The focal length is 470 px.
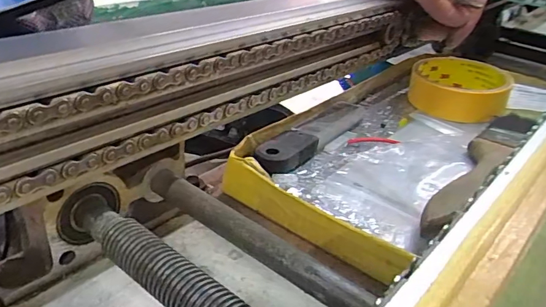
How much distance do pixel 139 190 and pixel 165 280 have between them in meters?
0.079

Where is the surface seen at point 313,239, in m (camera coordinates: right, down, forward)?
(0.022, 0.047, 0.254)

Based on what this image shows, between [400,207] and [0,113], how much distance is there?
21.3cm

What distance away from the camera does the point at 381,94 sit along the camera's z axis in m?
0.452

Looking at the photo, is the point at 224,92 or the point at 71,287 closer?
the point at 71,287

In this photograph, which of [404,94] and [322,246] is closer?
[322,246]

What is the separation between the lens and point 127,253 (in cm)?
20.6

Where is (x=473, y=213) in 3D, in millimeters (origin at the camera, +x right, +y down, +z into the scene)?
(52, 16, 120)

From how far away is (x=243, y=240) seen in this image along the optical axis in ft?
0.737

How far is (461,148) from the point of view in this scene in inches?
13.77

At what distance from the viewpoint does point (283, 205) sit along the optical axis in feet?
0.866

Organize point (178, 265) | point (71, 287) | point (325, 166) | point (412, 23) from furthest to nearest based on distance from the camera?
point (412, 23) > point (325, 166) > point (71, 287) > point (178, 265)

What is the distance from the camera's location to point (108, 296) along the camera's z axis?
0.229 m

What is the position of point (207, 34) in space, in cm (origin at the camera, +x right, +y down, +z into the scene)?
(-3.5, -6.3, 24.7)

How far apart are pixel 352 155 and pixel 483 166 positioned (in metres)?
0.085

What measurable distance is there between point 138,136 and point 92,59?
0.041 metres

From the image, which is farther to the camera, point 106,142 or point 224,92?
point 224,92

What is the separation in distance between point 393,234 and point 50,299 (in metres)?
0.178

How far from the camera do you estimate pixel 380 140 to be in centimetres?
35.0

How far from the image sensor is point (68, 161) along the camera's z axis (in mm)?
200

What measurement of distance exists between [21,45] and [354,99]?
293 mm

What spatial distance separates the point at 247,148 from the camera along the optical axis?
0.308 meters

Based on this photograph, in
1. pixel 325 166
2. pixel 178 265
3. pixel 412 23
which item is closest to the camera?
pixel 178 265
